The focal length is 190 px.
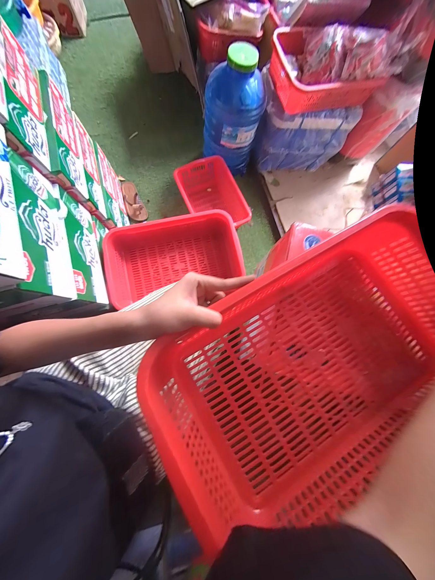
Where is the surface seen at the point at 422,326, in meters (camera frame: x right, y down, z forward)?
(0.366, 0.064, 0.341)

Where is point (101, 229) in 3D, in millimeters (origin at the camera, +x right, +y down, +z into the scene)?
(-446, -231, 735)

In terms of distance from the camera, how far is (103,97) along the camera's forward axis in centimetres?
116.2

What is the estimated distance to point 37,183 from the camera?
49.4 cm

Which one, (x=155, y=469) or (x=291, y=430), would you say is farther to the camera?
(x=155, y=469)

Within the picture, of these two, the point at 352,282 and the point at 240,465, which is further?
the point at 352,282

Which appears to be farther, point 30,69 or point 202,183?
point 202,183

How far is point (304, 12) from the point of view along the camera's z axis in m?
0.765

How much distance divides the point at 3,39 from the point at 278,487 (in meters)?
1.140

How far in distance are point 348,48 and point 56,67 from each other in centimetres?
147.3

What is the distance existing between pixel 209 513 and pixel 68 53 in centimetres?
229.9

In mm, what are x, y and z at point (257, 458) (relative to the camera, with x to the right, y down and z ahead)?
(59, 251, 284)

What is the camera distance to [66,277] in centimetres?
49.1

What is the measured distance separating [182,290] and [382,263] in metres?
0.377

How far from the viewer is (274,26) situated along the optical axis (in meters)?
0.835

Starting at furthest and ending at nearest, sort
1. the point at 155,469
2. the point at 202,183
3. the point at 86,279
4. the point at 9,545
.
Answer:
the point at 202,183 → the point at 86,279 → the point at 155,469 → the point at 9,545

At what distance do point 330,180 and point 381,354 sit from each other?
49.08 inches

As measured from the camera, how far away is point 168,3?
0.828m

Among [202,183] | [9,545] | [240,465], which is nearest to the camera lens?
[9,545]

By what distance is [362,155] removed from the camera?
1.089 meters

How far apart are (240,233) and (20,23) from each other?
137.6 cm

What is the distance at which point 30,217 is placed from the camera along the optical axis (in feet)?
1.451

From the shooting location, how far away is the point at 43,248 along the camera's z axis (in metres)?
0.448
